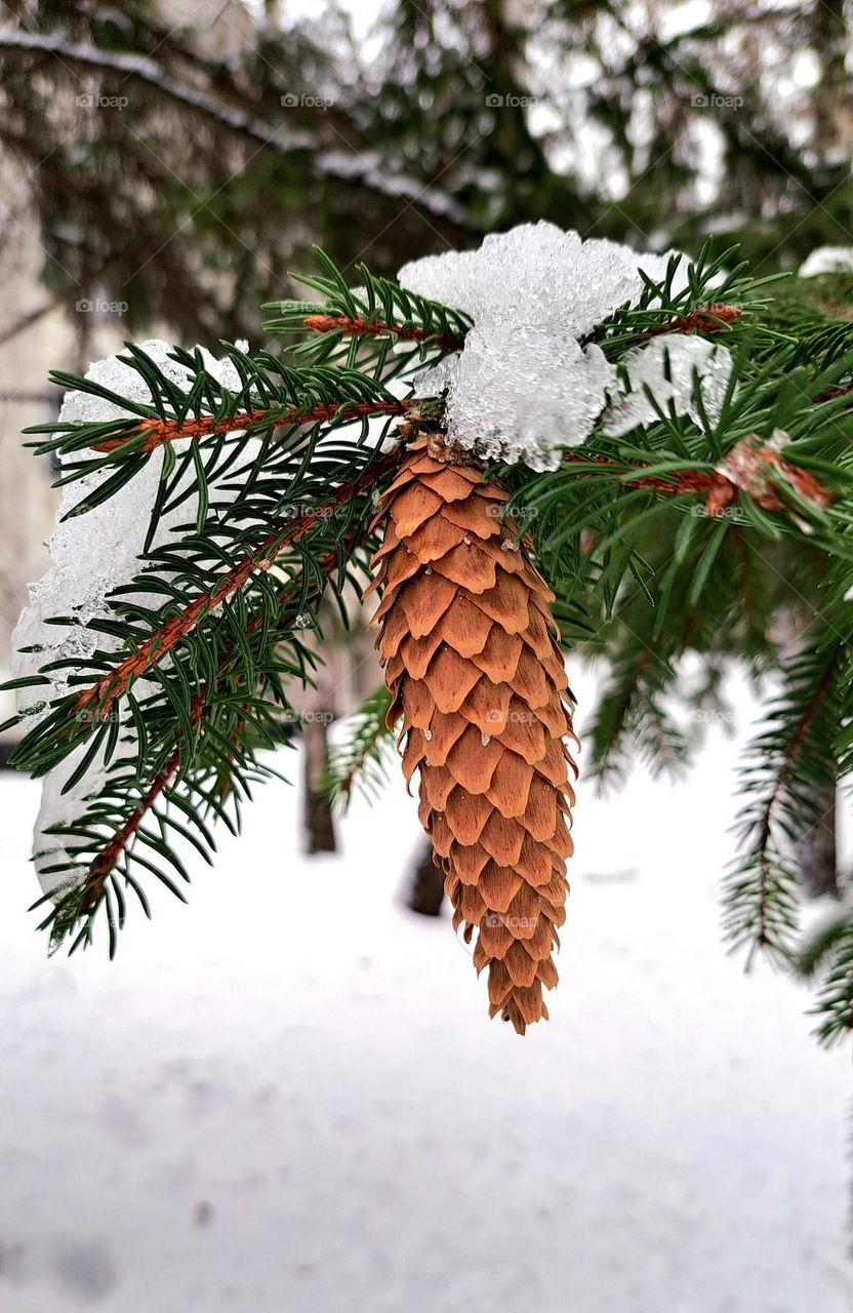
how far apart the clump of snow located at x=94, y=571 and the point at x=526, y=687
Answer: Roughly 90 mm in a straight line.
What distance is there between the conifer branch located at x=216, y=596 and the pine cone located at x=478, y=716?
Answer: About 55 mm apart.
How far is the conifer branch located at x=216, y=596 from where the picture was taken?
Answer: Close to 203 mm.
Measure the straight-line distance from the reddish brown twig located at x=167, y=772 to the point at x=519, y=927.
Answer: It comes to 86 mm.
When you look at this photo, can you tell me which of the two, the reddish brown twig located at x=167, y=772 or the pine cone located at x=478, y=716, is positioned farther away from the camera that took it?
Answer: The reddish brown twig, I'd say.
